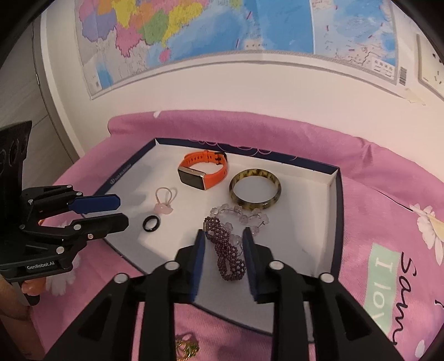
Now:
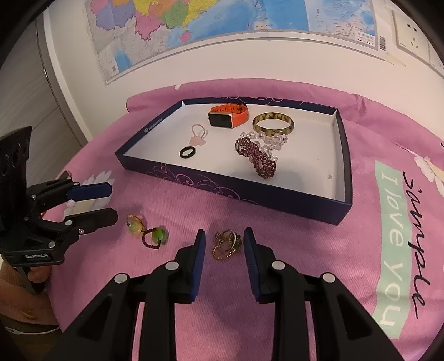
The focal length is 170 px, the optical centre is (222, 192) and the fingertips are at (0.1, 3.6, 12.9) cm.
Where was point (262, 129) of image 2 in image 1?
[239, 201]
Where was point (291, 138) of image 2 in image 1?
[274, 215]
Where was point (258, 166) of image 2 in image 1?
[224, 270]
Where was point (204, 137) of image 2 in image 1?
[170, 203]
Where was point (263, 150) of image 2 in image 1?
[234, 242]
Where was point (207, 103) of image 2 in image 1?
[182, 145]
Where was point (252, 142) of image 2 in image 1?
[223, 225]
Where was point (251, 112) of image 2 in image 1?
[231, 163]
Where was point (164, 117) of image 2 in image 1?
[133, 162]
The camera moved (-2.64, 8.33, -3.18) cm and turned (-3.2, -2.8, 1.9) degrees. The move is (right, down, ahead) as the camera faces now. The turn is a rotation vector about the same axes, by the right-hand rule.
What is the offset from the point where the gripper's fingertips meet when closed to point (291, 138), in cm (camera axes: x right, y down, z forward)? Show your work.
Match in image 1: (274, 215)
Lens distortion: too large to triangulate
Depth ~ 20.6 cm
Right of the camera ~ 9.2 cm
Down from the camera ~ -7.1 cm
From the fingertips = (right, down, depth) - fingertips = (9.2, -7.1, 20.6) - (0.1, 3.6, 12.9) = (9.1, -10.7, 7.7) cm
Between the fingers? no
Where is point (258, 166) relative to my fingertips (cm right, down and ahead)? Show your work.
Match in image 1: (224, 270)
Lens distortion: small
Corrected for the turn = (224, 270) rotated by (3.2, 2.8, -1.9) degrees = (235, 259)
Parallax in y = 259 - 166 = 93 px
Pixels from centre = 259 - 192 = 67 px
Depth = (focal length * move down - pixels from centre * move ahead) / parallax = (170 * 8.33 - 67 * (-3.18)) / 93 = (1416.1 - (-213.06)) / 93 = 1629.16 / 93 = 17.5 cm
Right of the camera = (x - centre x) * depth / focal length = (258 - 222) * 17.5 / 170 = 3.7 cm
Down from the camera = (y - centre y) * depth / focal length = (166 - 192) * 17.5 / 170 = -2.7 cm
From the fingertips = (right, down, depth) - fingertips = (3.7, -2.7, 17.5) - (0.1, 3.6, 12.9) = (3.6, -6.3, 4.6) cm
Between the fingers? no
